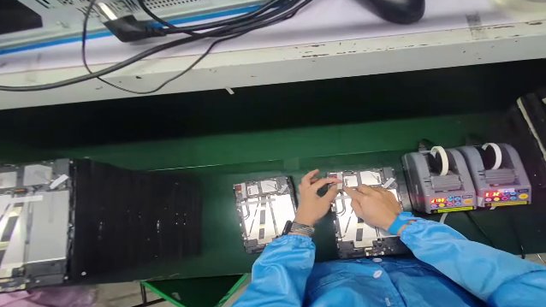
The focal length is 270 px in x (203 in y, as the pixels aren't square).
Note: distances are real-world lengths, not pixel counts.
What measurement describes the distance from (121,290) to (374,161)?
1.694 m

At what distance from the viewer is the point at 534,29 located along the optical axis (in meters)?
0.260

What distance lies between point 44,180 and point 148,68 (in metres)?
0.301

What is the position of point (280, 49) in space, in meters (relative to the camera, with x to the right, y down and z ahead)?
(0.013, -0.156, 0.340)

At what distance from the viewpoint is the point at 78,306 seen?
1.054m

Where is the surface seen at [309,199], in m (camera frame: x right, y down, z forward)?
(0.073, 0.125, 0.531)

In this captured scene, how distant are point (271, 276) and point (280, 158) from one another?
1.470ft

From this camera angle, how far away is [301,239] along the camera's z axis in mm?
466

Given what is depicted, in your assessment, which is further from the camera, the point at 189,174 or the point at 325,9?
the point at 189,174

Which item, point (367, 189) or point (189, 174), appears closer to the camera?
point (367, 189)

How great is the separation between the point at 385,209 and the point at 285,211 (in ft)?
0.984

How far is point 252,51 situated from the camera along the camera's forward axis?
1.147 ft

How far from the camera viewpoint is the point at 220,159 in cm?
84.7

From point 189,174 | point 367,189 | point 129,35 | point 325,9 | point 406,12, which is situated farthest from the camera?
point 189,174

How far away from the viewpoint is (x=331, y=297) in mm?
364

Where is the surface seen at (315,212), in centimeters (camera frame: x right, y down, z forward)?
(8.4, 15.6, 51.1)

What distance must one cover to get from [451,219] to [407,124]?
1.160 ft

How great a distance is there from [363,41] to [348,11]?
58mm

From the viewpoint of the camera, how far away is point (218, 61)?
1.169 feet

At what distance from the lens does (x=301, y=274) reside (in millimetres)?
422

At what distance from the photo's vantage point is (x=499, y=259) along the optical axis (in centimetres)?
29.7

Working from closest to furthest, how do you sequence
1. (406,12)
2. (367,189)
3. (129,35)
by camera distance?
(406,12) → (129,35) → (367,189)
